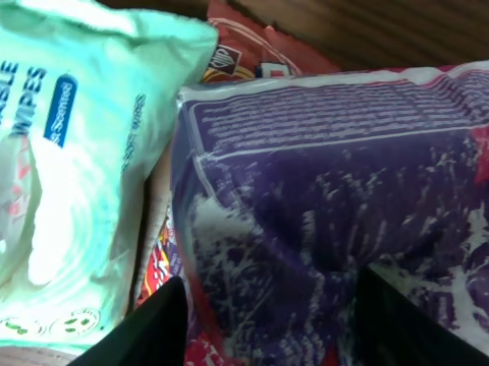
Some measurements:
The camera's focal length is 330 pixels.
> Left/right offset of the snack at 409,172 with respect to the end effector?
Should be 3.2 centimeters to the right.
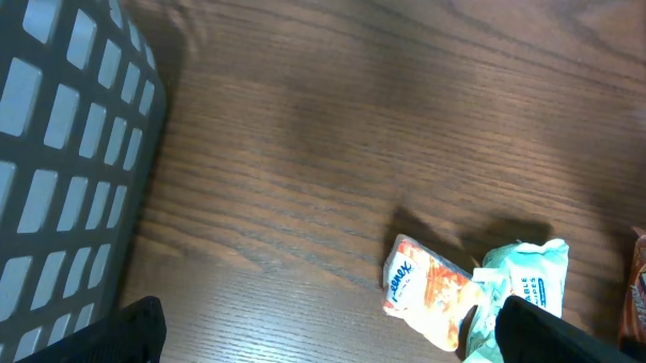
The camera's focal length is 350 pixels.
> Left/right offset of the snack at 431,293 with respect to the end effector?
Should be 6.4 centimeters to the right.
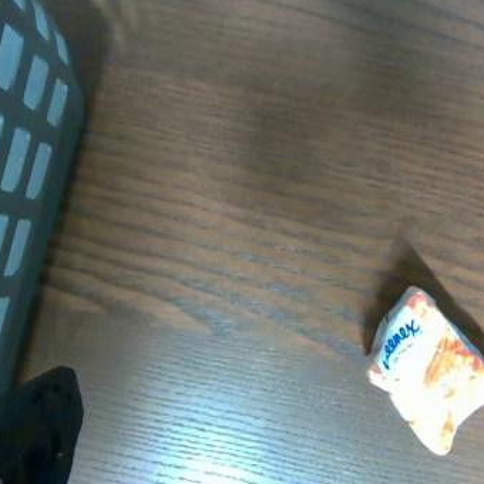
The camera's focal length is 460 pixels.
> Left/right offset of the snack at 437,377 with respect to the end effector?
Should be 6.4 centimeters to the right.
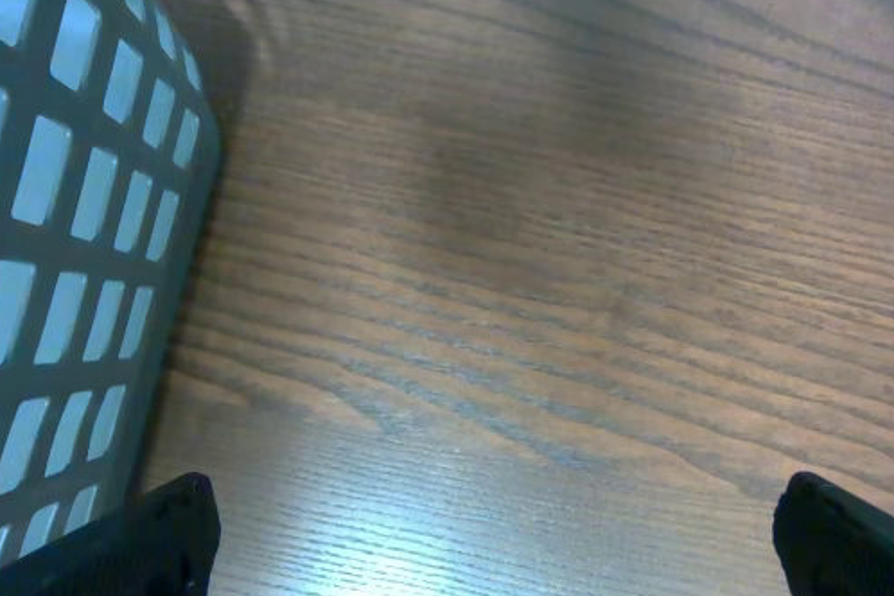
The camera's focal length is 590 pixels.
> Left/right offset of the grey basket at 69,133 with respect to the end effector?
Should be 11.0 centimeters to the left.
